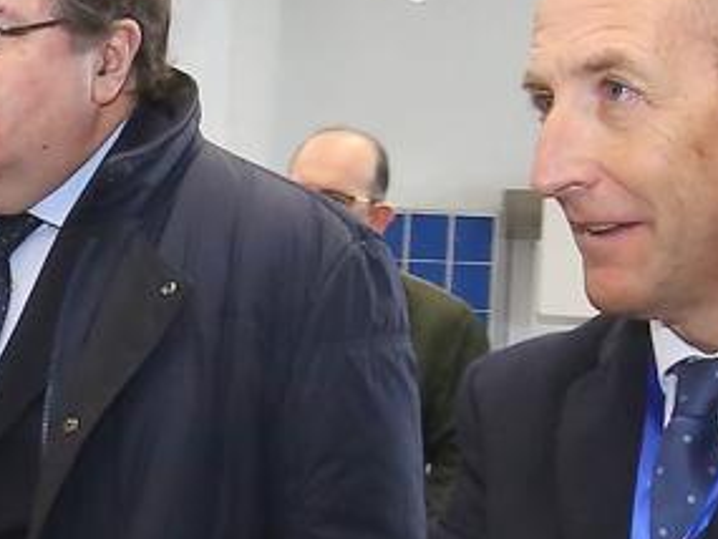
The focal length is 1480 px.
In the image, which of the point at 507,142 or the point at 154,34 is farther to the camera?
the point at 507,142

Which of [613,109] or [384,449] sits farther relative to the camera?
[384,449]

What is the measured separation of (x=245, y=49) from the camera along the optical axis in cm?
1222

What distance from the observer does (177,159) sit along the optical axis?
1.74 meters

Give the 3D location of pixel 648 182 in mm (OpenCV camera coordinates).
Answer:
(226, -68, 1144)

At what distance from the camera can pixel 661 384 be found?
1.24 metres

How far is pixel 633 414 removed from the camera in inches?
48.0

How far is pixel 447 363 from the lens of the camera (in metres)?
3.41

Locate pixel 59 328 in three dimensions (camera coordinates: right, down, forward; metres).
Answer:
(-0.33, 0.07, 1.64)

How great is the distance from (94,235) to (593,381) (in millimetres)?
669

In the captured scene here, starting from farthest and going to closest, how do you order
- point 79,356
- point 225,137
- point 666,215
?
point 225,137, point 79,356, point 666,215

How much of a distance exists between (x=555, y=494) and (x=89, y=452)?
60cm

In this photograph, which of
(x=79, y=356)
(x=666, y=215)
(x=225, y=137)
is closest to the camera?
(x=666, y=215)

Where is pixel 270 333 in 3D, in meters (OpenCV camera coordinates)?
(-0.10, 0.07, 1.69)

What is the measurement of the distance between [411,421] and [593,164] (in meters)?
0.69

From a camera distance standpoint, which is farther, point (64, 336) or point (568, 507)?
point (64, 336)

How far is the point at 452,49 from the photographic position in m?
13.0

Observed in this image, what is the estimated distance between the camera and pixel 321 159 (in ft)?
12.6

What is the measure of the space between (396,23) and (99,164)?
11623 mm

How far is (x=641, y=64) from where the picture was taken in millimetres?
1139

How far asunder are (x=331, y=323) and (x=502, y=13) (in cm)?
1151

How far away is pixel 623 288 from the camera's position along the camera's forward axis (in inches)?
45.5

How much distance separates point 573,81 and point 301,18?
1223 centimetres
